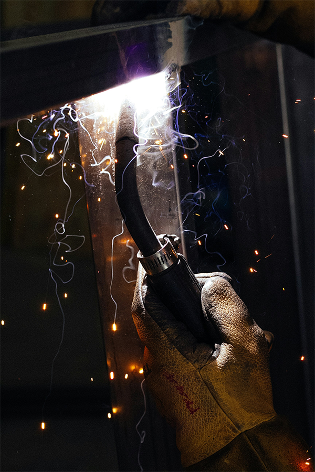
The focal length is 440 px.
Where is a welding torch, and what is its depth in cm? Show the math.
Location: (150, 245)
Opposite edges: (121, 106), (197, 339)
Span in the image = √((197 - 121)² + (339 - 106)²) = 245 px
True span ≈ 24.0 cm
Distance = focal length × true span / span in the image = 440 × 24.0 / 245 = 43.1 cm
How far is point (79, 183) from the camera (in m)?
0.466
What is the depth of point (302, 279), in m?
0.509
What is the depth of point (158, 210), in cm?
49.4
